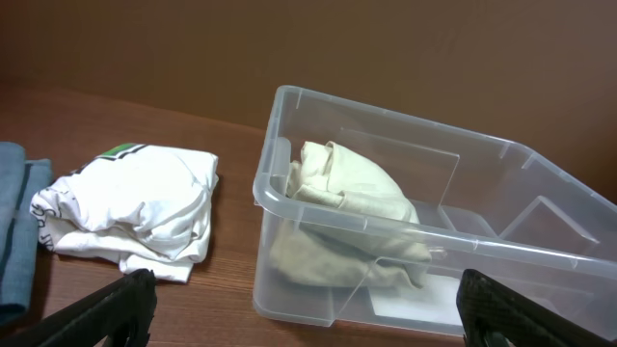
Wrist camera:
* **the white garment located at 120,212 lateral offset from jaws:** 167 mm left.
* **the white garment located at 120,212 distance along gripper axis:** 162 mm.
* **the blue garment located at 17,222 side relative to gripper (left/right):** Left.
